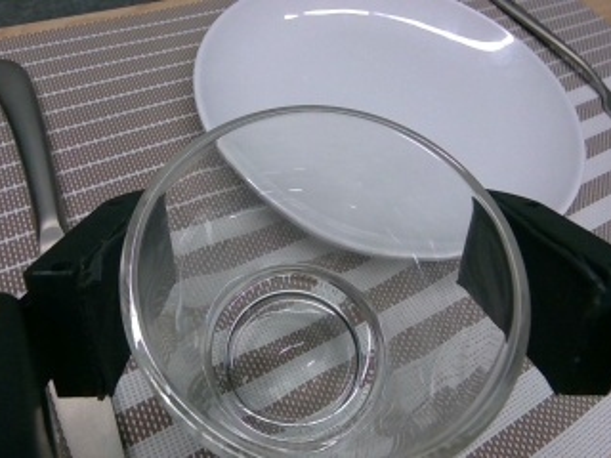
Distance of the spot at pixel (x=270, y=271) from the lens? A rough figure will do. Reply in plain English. The distance between the lens and the spot at pixel (x=270, y=271) is 0.15 m.
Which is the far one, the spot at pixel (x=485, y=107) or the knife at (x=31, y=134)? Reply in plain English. Given the spot at pixel (x=485, y=107) and the knife at (x=31, y=134), the farther one from the lens is the spot at pixel (x=485, y=107).
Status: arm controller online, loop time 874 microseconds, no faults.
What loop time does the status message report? The reported loop time is 874 microseconds.
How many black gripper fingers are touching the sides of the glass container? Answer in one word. Two
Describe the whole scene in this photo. A black gripper is holding a clear, round glass container over a table setting. Behind it is a shiny white plate on a striped brown and white woven placemat. Metal cutlery lies on either side of the plate.
